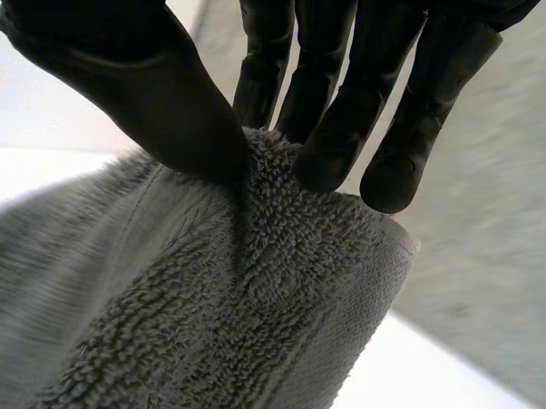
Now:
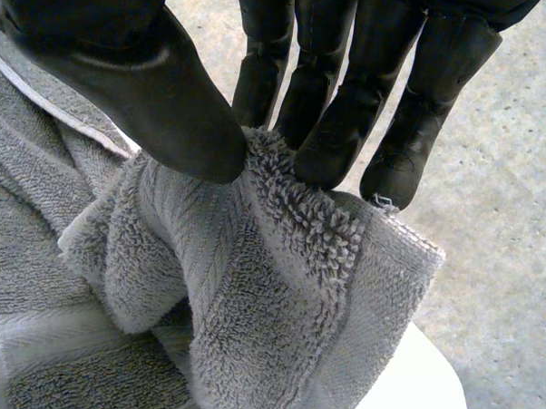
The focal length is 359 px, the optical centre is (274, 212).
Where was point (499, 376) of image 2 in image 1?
out of view
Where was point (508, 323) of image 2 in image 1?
out of view
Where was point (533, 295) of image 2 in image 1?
out of view
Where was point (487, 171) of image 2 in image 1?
out of view
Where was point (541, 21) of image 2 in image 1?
out of view
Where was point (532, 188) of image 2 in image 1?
out of view
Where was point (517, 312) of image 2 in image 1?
out of view
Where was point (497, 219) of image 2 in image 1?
out of view
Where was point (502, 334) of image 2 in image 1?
out of view
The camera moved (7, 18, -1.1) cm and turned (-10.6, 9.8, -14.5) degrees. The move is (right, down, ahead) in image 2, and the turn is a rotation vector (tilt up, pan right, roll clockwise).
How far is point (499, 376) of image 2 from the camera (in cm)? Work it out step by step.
Match in image 1: out of view, so can't triangulate
Depth by eye ~ 64.1 cm
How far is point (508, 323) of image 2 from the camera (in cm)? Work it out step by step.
Match in image 1: out of view, so can't triangulate
Depth by eye ~ 62.3 cm
